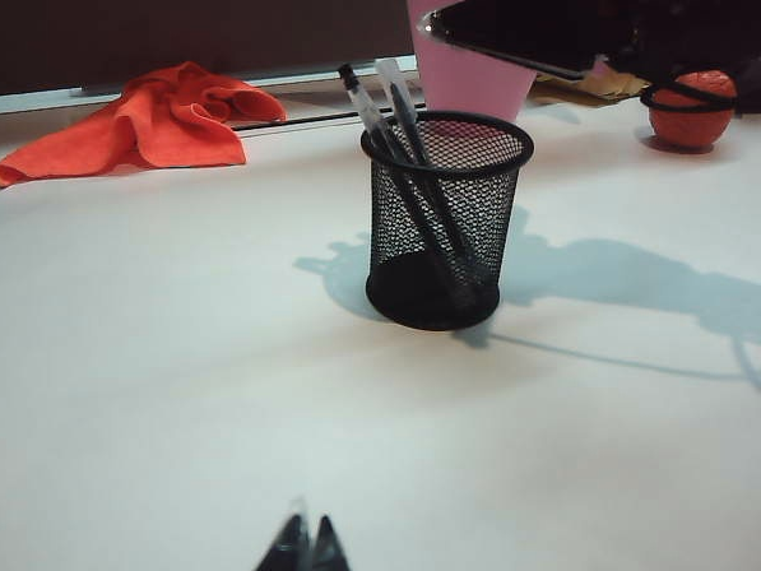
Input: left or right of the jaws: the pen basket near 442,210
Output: right
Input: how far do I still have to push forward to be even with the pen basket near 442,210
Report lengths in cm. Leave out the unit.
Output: 20.9
